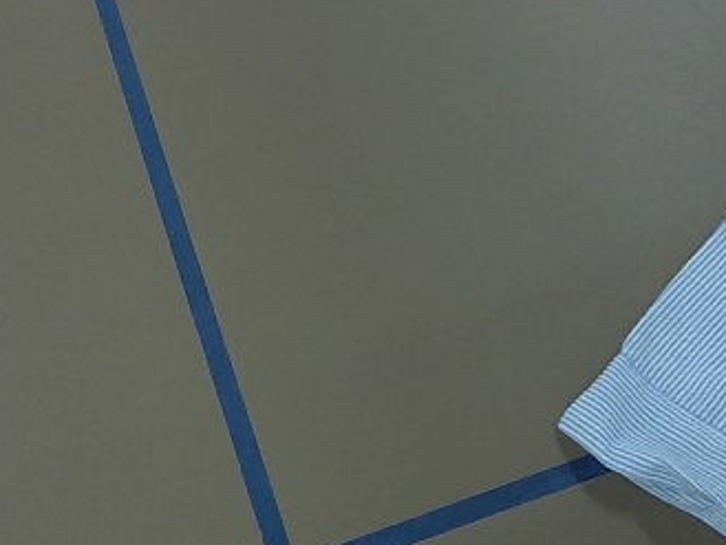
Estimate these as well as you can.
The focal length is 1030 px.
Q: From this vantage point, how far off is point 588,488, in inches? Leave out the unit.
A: 16.8
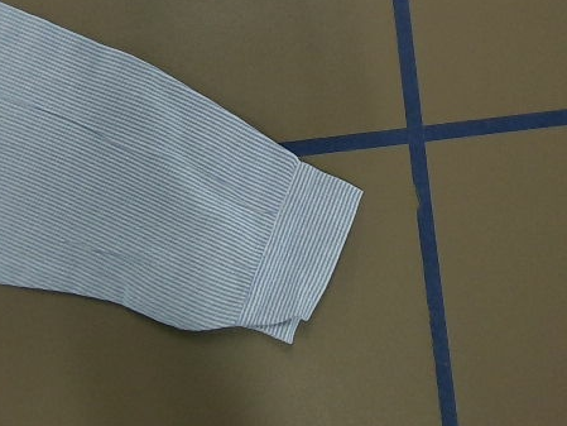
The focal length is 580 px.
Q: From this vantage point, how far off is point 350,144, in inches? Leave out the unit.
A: 14.2
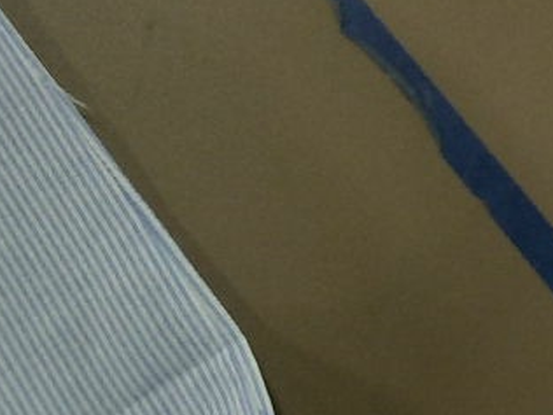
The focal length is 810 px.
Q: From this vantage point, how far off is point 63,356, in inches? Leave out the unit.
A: 8.0
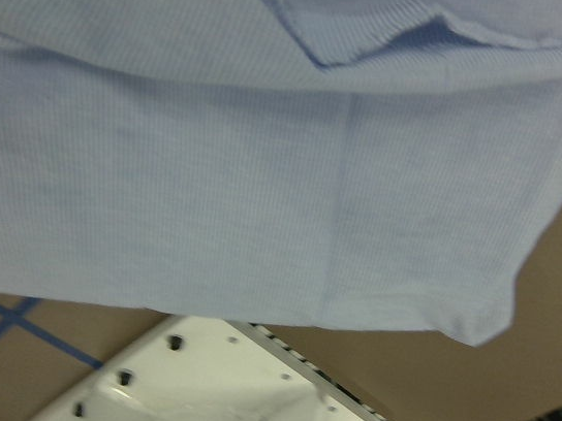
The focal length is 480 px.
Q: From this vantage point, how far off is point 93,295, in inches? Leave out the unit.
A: 12.5
